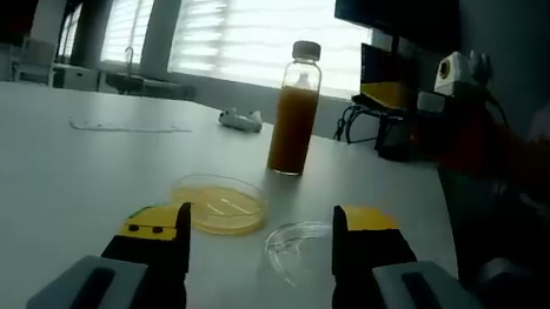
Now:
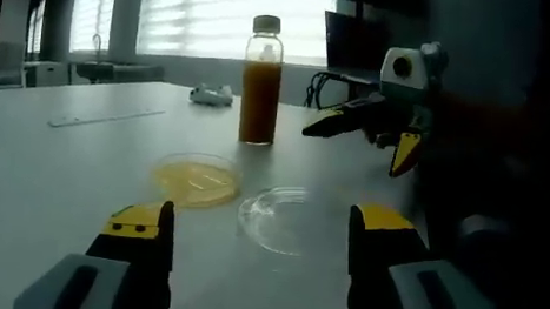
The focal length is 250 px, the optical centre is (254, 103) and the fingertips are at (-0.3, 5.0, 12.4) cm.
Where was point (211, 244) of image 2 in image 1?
[231, 275]
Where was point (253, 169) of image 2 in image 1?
[281, 201]
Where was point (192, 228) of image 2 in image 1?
[212, 254]
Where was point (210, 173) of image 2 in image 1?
[234, 198]
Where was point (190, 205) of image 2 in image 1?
[211, 230]
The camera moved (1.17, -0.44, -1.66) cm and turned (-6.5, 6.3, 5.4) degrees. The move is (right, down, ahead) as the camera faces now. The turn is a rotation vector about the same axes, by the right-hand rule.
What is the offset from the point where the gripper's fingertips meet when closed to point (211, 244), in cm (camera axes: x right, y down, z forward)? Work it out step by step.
Same point in image 1: (231, 275)
Lens distortion: too large to triangulate
Depth ≈ 17.6 cm
Right of the camera ≈ -3.5 cm
Down from the camera ≈ 11.4 cm
From the fingertips = (right, down, depth) − fingertips = (-3.5, 11.4, 17.6) − (-0.3, 5.0, 12.4) = (-3.2, 6.4, 5.2) cm
Between the fingers? no
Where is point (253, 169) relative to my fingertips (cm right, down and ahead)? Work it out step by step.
Same point in image 1: (281, 201)
Lens distortion: small
With the camera's turn undone = (281, 201) rotated by (6.5, -6.3, -5.4) degrees = (260, 167)
Disparity in x = 260 − 253 = 7 px, too small to triangulate
Depth ≈ 33.6 cm
Right of the camera ≈ -0.1 cm
Down from the camera ≈ 9.1 cm
From the fingertips = (right, down, depth) − fingertips = (-0.1, 9.1, 33.6) − (-0.3, 5.0, 12.4) = (0.2, 4.1, 21.2) cm
Between the fingers? no
